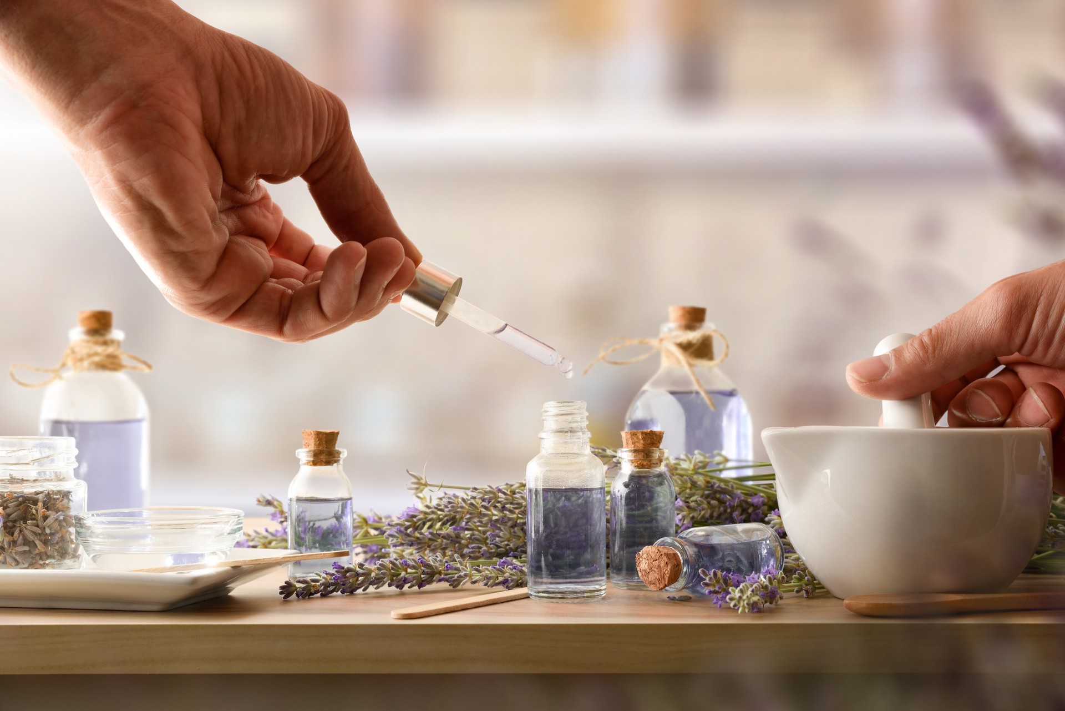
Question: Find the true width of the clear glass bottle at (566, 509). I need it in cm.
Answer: 2.3 centimetres wide.

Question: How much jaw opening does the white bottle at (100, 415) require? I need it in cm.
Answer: I'd say 4.3 centimetres.

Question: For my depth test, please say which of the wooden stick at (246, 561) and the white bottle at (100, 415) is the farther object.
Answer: The white bottle is farther.

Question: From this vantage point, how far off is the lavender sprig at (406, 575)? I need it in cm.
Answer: I'd estimate 44.0 centimetres.

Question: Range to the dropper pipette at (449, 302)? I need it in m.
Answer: The dropper pipette at (449, 302) sits about 0.480 metres away.

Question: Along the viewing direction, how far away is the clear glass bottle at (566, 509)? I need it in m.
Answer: 0.444 metres or so.

